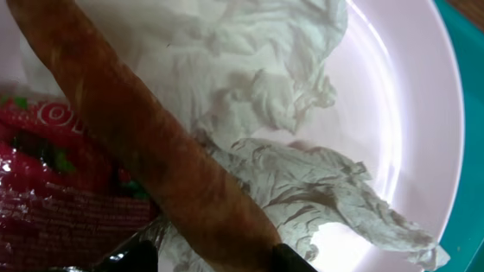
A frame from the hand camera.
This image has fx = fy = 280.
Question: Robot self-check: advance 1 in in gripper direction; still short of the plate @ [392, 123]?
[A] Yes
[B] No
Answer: A

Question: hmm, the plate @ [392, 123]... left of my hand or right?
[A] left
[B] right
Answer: B

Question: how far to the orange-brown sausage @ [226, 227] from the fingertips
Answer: 1.5 cm

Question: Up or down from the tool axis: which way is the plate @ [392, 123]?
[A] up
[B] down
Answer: A

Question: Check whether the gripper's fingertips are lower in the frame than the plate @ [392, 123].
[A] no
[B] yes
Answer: B

